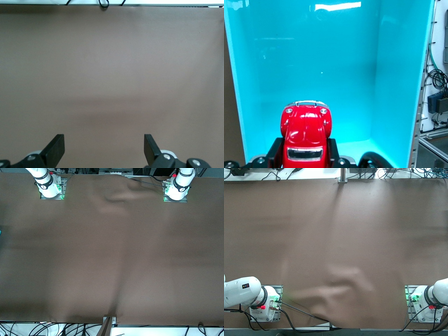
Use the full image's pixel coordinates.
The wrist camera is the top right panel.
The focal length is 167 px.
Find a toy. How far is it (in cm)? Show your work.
Pixel: (306, 133)
Edges: (283, 144), (327, 144)
Size in the image = 327 - 283 = 44 px
Actual size: about 3.4 cm
Depth = focal length * actual size / size in the image = 167 * 3.4 / 44 = 12.9 cm
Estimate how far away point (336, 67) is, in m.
0.30
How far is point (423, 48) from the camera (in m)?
0.22
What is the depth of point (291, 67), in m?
0.28
